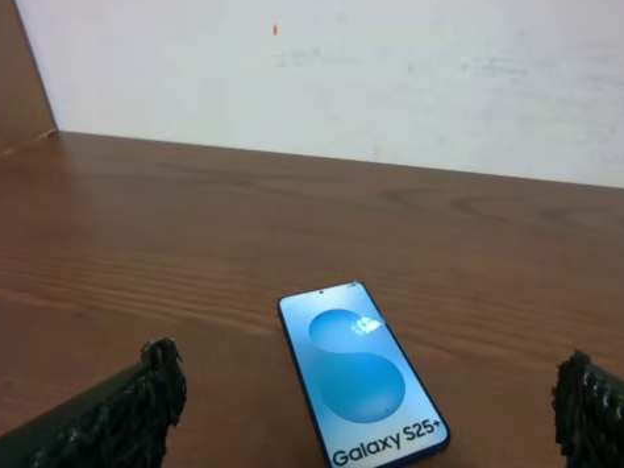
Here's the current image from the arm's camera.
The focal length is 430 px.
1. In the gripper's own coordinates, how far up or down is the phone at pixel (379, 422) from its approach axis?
Down by 5.7 in.
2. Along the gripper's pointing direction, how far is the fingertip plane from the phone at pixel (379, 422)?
Approximately 4.3 in.
